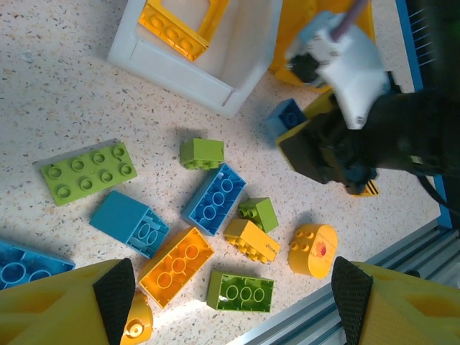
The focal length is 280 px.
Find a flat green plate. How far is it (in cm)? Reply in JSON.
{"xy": [88, 172], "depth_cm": 21.7}
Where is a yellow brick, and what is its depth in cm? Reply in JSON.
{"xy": [251, 241], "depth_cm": 26.7}
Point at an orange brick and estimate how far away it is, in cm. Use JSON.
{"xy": [176, 266], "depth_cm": 23.9}
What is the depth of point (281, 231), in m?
0.328
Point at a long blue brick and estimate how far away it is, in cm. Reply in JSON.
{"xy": [215, 199], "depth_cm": 26.9}
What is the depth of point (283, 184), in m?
0.339
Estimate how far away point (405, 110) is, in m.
0.183
